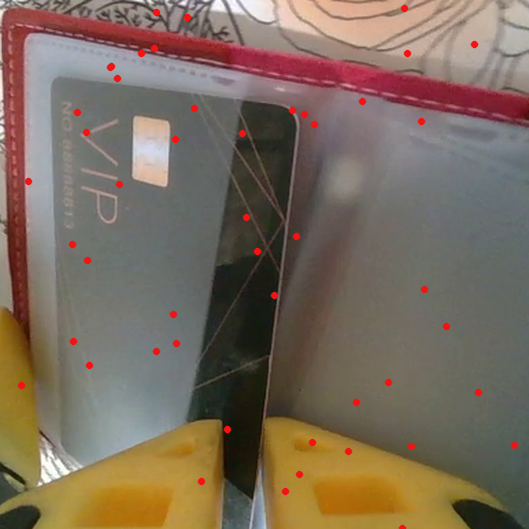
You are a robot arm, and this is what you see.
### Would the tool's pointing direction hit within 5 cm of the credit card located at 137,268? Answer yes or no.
yes

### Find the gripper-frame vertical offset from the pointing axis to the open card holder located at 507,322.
3.2 cm up

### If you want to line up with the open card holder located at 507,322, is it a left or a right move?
right

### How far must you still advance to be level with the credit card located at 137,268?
2.3 cm

